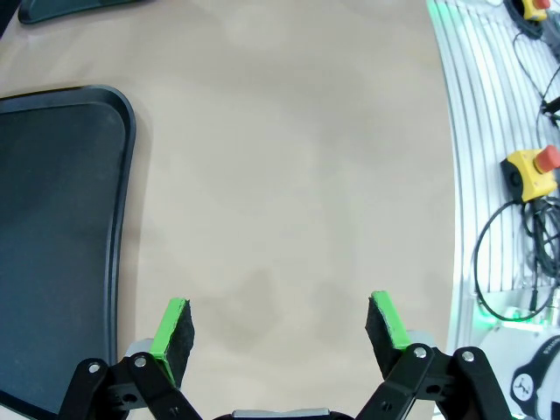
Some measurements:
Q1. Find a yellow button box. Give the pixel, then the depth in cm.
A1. (529, 171), 38.3cm

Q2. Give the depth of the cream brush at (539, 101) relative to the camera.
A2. can't see any cream brush

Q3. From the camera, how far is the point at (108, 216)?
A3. 25.3cm

